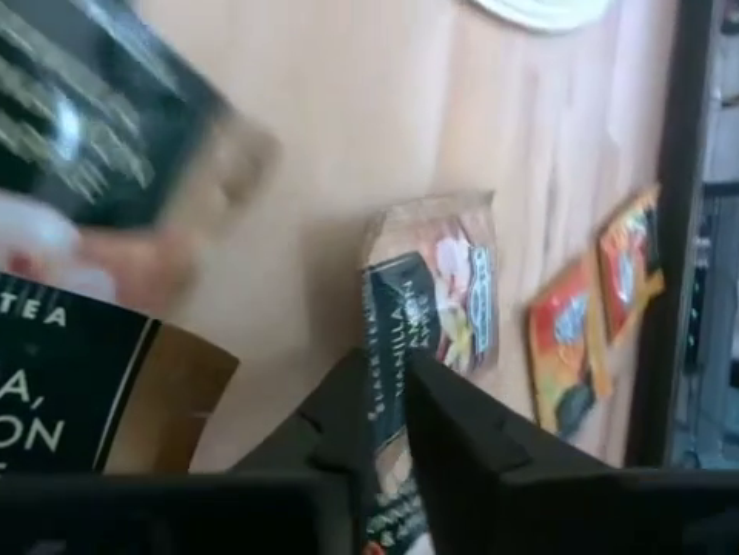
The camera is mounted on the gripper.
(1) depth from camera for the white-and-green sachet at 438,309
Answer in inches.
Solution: 5.3 inches
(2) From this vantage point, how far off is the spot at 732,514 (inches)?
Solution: 1.5 inches
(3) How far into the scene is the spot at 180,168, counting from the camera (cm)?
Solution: 8.1 centimeters
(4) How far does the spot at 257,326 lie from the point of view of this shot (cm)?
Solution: 9.6 centimeters
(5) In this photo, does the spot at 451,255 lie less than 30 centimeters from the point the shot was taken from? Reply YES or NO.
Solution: YES
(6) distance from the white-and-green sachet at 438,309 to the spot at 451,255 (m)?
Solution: 0.016 meters
